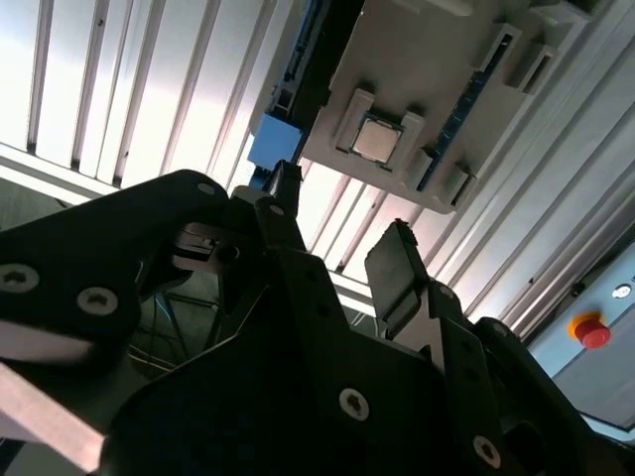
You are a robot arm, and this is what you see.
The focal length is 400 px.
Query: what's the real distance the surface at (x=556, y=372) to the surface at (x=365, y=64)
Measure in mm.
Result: 392 millimeters.
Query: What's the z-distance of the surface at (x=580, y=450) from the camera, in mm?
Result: 82 millimeters.
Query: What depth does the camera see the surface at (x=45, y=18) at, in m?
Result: 0.314 meters.
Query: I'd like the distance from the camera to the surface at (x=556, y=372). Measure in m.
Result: 0.439 meters.
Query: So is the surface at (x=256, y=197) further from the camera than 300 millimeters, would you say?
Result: No.
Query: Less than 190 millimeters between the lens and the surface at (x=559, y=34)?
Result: No.
